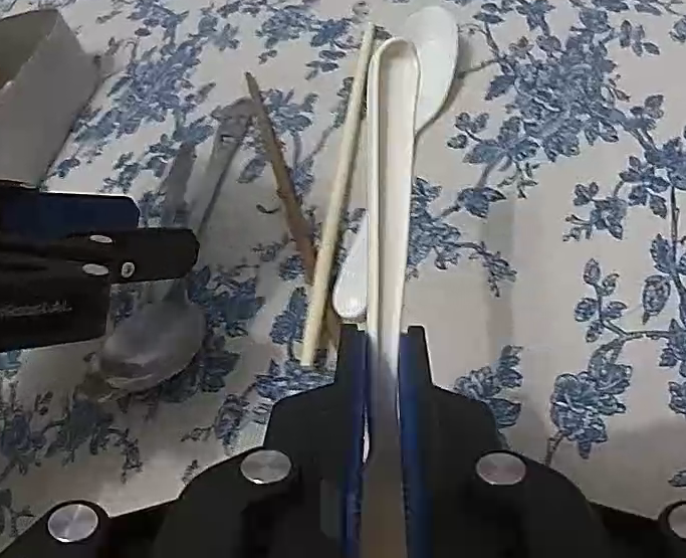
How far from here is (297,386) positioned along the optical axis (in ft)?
0.724

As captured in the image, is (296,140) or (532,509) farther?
(296,140)

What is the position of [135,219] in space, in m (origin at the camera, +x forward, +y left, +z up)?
(0.245, 0.086, 0.023)

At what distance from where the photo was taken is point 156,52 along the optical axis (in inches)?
14.18

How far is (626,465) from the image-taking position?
173 mm

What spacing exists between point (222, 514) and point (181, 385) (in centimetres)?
16.6

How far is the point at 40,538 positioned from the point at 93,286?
90 millimetres

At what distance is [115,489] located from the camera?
0.716 ft

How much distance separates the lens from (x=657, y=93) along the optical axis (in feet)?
0.783

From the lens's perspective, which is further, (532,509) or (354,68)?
(354,68)

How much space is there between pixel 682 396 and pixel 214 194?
0.213m

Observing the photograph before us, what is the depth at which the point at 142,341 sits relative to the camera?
0.235 m

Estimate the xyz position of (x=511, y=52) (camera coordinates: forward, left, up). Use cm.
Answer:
(27.4, -8.1, 10.7)

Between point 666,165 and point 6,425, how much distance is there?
0.304 meters

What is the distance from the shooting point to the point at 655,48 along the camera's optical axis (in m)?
0.251

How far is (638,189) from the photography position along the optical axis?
0.718ft

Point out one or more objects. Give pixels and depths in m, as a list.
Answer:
- spoon bowl (155, 337): 0.235 m
- white plastic fork (391, 171): 0.136 m

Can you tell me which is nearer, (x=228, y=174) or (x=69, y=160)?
(x=228, y=174)
